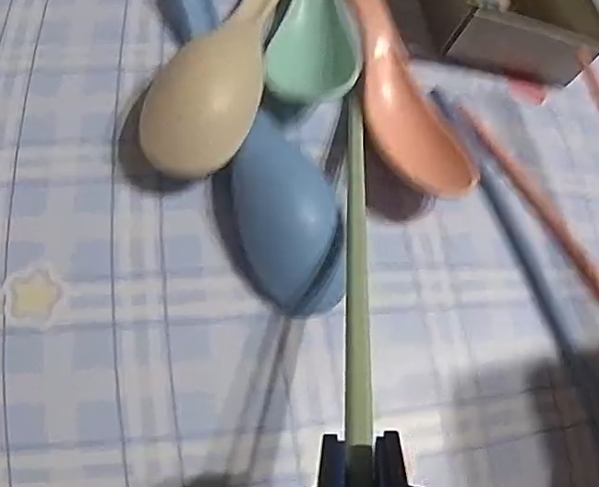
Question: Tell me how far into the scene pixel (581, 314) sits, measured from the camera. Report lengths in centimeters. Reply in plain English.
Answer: The scene depth at pixel (581, 314) is 21.7 cm.

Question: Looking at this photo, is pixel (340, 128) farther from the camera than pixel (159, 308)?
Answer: Yep.

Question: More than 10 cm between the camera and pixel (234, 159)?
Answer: Yep.

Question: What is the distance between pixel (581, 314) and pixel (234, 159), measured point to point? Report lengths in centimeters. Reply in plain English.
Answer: As the crow flies, pixel (581, 314) to pixel (234, 159) is 15.3 cm.

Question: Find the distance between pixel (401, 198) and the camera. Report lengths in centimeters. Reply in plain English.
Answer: The distance between the lens and pixel (401, 198) is 21.4 cm.

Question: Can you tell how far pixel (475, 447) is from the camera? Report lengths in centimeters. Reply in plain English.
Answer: Pixel (475, 447) appears at a camera distance of 17.9 cm.

